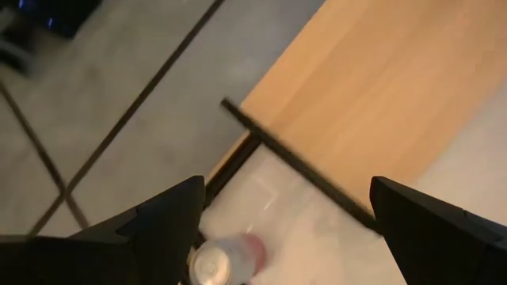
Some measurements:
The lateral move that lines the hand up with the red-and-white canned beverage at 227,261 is 1.7 in to the left.
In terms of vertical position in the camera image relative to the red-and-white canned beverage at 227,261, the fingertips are further up.
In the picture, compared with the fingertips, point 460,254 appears lower.
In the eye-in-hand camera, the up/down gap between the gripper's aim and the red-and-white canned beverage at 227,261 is 6.9 in down.
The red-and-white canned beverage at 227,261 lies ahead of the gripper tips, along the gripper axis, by 5.4 in.
